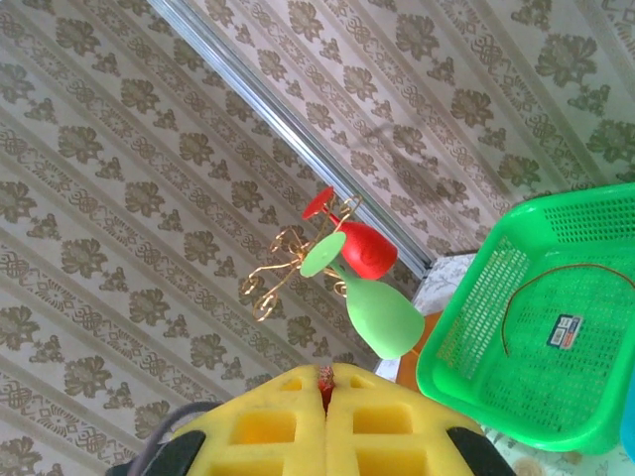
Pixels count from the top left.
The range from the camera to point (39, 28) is 65.0 centimeters.
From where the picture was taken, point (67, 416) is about 60.5 centimeters away.
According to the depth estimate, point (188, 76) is 76.6 centimeters from the camera.
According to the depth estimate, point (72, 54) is 67.1 centimeters from the camera.
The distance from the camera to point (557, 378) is 50.8 centimeters.
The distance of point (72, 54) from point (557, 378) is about 91.8 centimeters.
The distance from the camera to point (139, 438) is 64.7 centimeters.
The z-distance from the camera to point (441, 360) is 57.9 centimeters.
